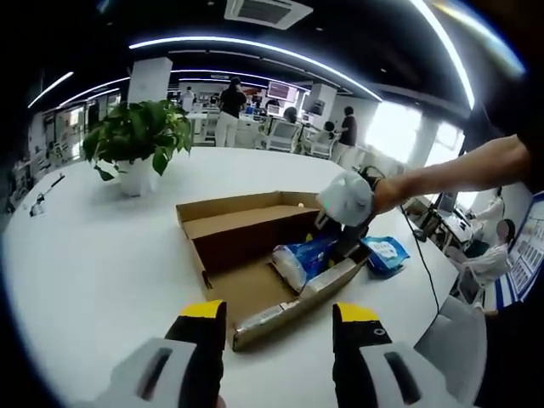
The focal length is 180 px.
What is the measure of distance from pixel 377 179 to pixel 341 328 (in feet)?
0.861

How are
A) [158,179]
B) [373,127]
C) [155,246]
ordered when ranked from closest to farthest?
[155,246] → [158,179] → [373,127]

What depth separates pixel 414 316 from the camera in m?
0.290

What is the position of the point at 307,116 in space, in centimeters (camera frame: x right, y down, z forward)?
(56.9, -217.6, 325.9)

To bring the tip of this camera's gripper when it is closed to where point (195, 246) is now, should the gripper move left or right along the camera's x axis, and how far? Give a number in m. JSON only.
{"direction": "left", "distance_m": 0.125}

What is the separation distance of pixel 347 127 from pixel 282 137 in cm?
129.7

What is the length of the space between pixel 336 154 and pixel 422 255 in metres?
3.132

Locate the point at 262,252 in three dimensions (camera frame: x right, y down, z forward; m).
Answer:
(-0.036, 0.065, 0.357)

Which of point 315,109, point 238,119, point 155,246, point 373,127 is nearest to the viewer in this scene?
point 155,246

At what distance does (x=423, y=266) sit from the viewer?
46.1cm

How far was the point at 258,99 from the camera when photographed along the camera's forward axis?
5308mm

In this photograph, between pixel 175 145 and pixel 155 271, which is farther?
pixel 175 145

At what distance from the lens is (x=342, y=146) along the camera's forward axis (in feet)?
10.134

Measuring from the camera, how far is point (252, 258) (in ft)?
1.136

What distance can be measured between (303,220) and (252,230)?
12.2 centimetres

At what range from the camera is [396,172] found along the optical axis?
12.432 feet

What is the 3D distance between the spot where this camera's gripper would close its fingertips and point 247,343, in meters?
0.163

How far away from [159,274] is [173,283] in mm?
36

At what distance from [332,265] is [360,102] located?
5984 mm

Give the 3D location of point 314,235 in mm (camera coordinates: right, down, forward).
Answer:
(69, 30, 348)

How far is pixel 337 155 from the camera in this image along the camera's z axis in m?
3.232

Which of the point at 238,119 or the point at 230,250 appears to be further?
the point at 238,119

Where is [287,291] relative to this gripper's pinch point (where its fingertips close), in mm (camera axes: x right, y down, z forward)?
(16, 77, 178)

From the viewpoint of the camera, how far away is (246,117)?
3.021 meters

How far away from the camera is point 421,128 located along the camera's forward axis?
117.80 inches

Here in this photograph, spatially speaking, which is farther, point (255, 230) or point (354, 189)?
point (255, 230)

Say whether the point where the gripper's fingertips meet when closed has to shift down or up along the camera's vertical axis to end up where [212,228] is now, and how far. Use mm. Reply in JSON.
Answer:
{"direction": "up", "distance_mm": 38}
